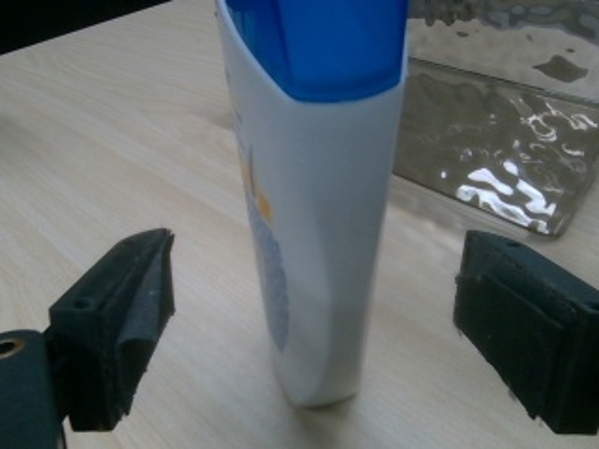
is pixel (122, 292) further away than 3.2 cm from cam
yes

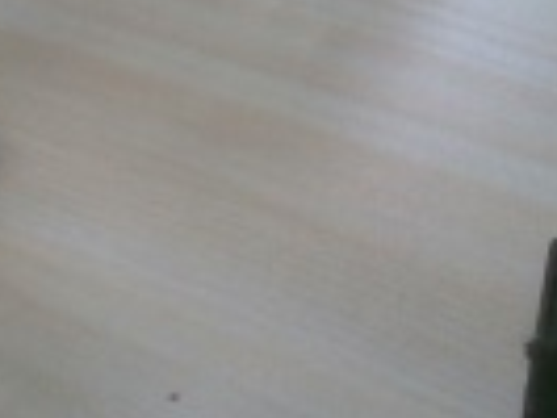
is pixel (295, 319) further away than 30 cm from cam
no

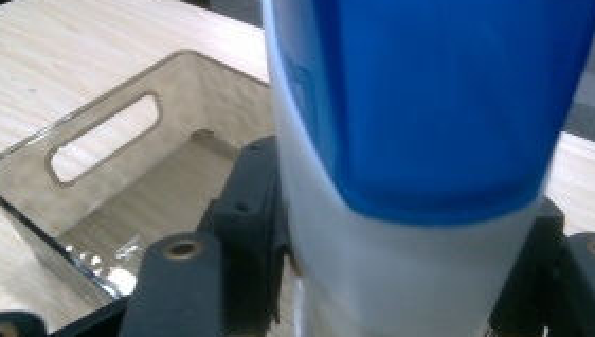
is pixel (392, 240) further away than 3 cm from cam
yes

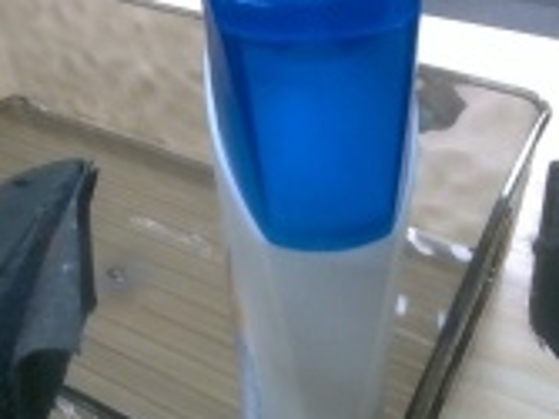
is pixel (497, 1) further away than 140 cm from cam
yes

